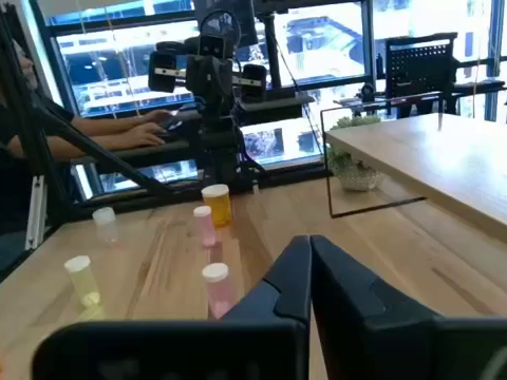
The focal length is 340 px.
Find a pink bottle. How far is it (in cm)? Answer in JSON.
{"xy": [202, 211], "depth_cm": 52.0}
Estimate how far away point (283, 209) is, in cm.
63.9
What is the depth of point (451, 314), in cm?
33.8
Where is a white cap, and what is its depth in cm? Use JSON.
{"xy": [216, 272], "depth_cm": 34.9}
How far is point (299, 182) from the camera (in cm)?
78.1
